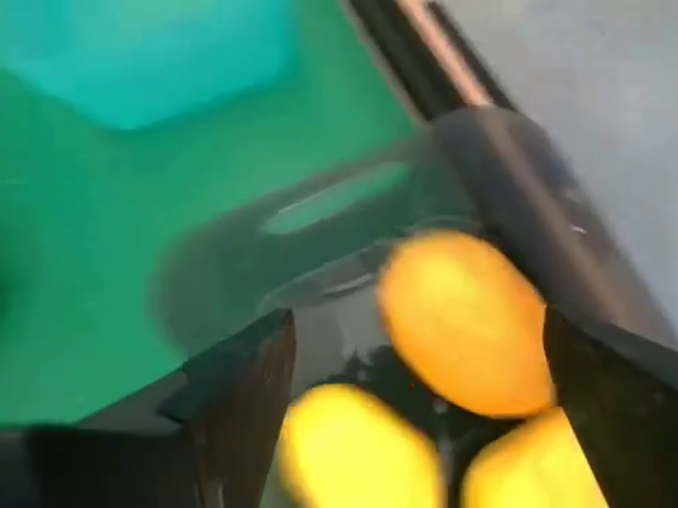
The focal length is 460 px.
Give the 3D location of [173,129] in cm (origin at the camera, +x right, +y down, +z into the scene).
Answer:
(-9.8, -7.4, 27.6)

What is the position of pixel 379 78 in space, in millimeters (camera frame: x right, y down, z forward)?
(24, -104, 270)

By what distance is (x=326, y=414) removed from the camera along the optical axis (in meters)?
0.180

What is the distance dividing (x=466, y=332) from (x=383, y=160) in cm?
11.7

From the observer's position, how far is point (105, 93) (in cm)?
22.1

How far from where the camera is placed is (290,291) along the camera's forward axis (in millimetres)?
242

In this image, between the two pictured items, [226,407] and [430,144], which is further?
[430,144]

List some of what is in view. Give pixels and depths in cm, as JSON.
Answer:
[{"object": "yellow-orange fruit", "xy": [465, 323], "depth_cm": 17.7}]

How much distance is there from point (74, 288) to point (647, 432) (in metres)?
0.268

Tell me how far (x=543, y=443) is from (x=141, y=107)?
24.1cm

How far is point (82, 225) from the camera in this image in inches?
10.45

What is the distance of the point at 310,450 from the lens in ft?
0.574

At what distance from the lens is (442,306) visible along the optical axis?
0.179 metres

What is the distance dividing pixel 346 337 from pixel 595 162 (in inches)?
6.55

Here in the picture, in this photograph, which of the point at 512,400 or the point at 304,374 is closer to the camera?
the point at 512,400

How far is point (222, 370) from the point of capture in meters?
0.074

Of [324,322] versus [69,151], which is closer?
[324,322]

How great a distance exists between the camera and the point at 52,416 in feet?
0.781
